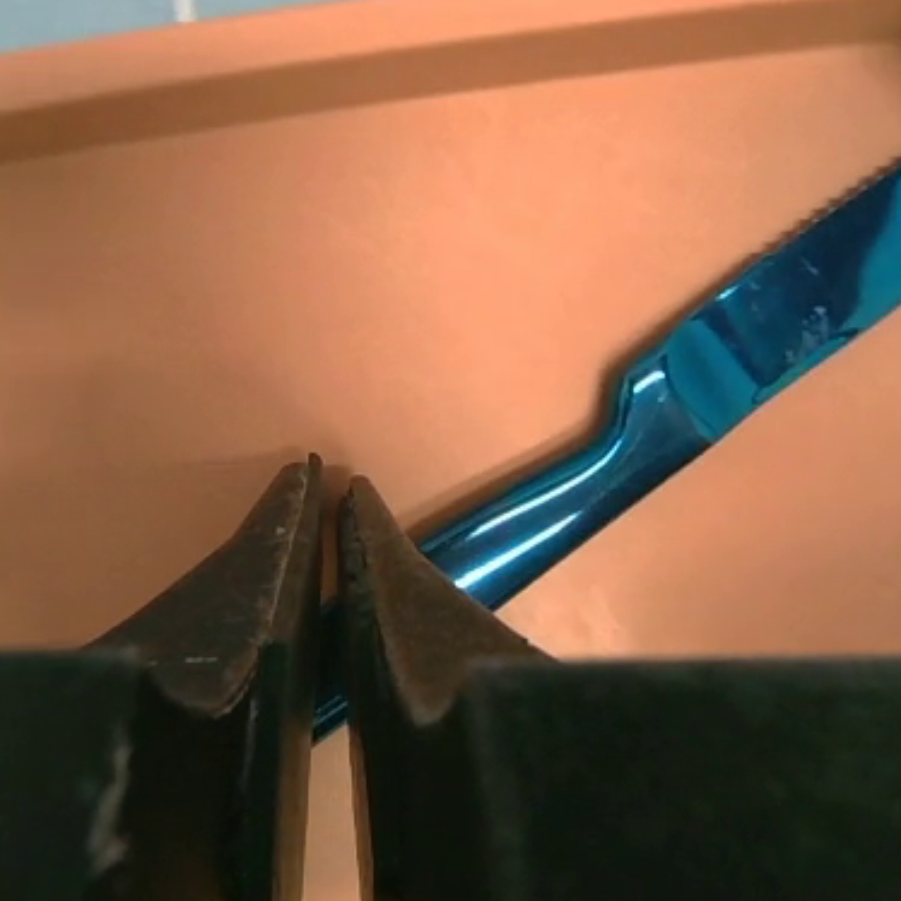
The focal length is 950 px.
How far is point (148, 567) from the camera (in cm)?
14.9
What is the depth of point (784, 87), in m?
0.15
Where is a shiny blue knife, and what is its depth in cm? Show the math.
Pixel: (873, 249)
Edges: (721, 292), (789, 383)
Apparent size = √((789 − 721)² + (383 − 292)²) = 114 px
Physical size ≈ 1.8 cm
Depth = focal length × physical size / apparent size = 950 × 1.8 / 114 = 15.0 cm
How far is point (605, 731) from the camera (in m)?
0.03
